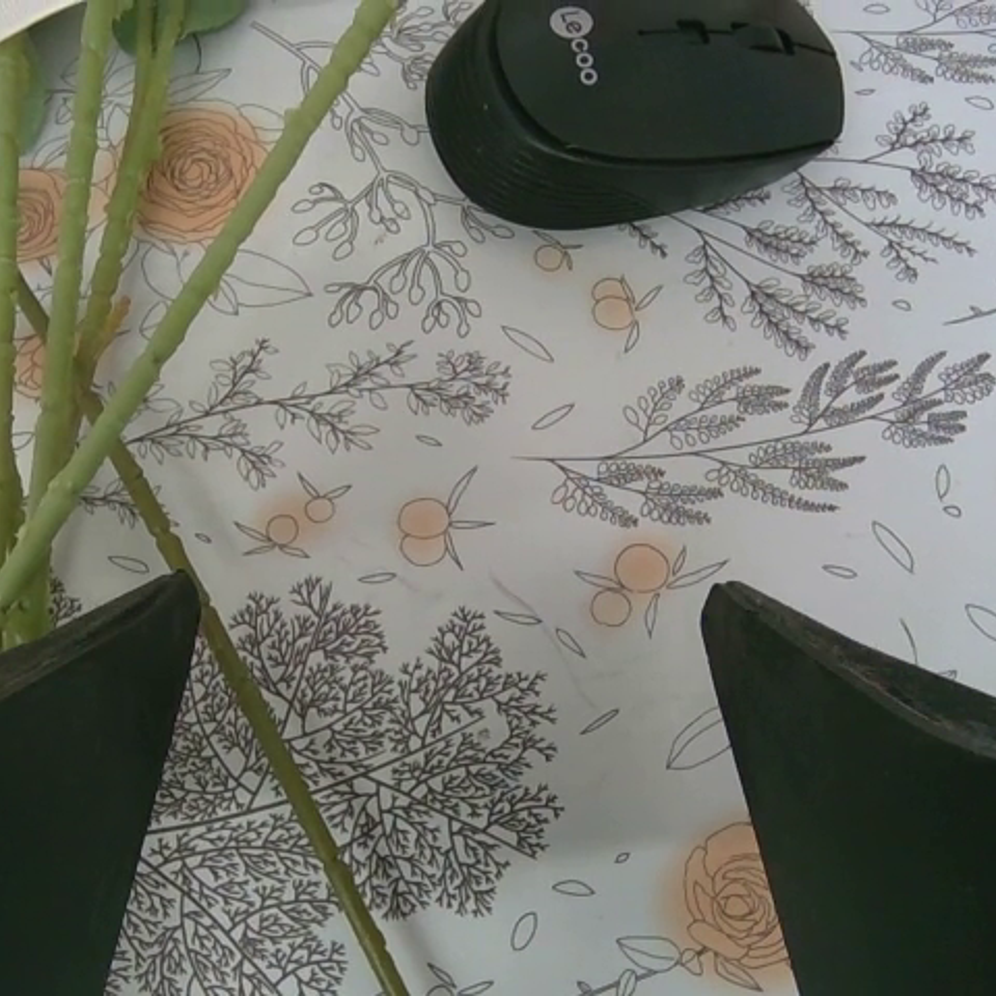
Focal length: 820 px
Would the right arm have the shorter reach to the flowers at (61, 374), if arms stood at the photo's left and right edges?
No.
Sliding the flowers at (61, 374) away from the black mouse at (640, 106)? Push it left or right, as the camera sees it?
Left.
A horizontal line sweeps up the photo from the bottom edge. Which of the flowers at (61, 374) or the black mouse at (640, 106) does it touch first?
The flowers.
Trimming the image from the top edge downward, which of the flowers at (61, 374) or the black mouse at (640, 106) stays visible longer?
The flowers.
